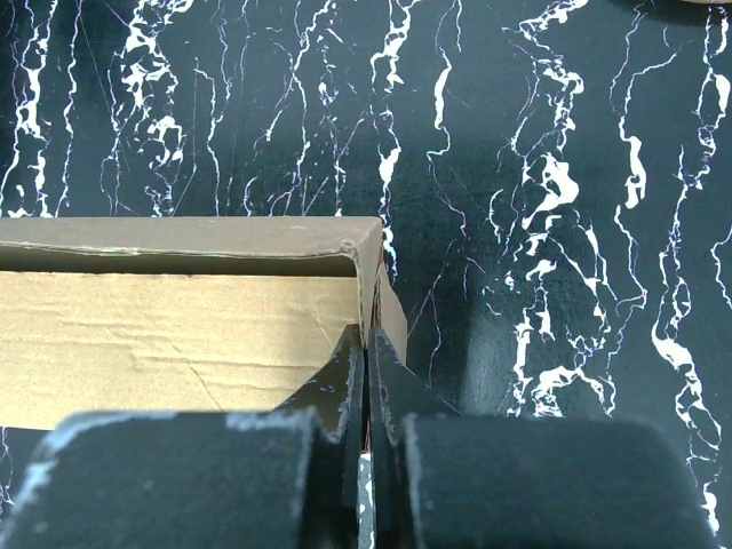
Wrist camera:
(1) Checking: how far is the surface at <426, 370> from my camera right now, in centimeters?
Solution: 32.4
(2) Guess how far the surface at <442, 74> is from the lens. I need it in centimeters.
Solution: 34.2
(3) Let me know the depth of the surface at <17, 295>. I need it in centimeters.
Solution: 16.0
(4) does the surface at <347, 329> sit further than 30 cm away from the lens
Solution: Nope
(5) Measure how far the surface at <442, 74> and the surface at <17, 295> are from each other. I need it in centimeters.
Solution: 30.5
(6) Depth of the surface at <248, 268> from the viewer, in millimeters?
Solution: 156
